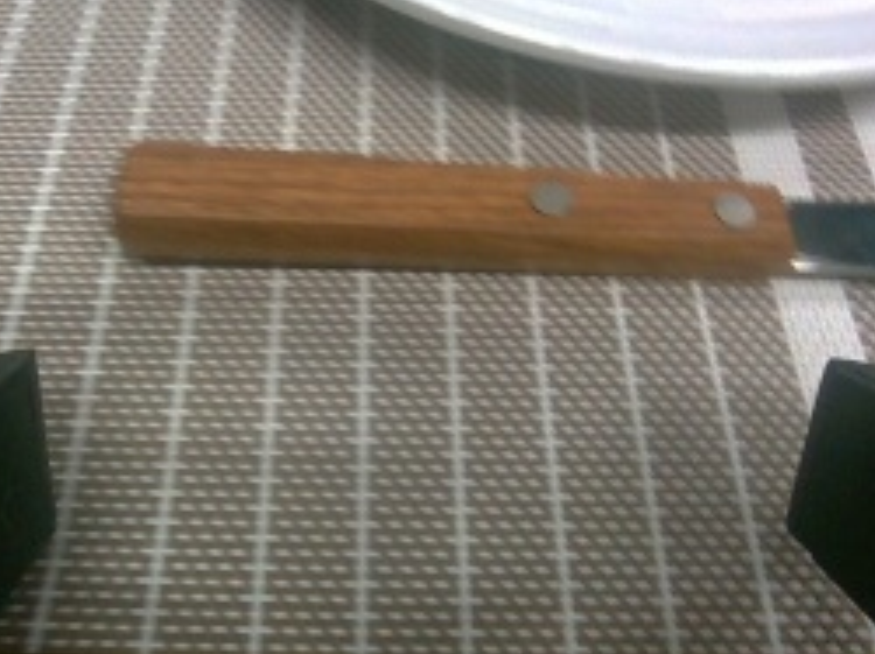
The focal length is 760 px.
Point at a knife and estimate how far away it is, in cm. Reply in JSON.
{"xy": [211, 204], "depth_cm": 10.5}
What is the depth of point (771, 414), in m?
0.107
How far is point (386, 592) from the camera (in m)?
0.095
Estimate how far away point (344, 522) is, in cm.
9.8
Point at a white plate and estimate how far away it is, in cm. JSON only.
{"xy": [761, 12], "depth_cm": 14.0}
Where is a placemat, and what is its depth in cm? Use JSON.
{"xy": [397, 466], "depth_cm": 10.2}
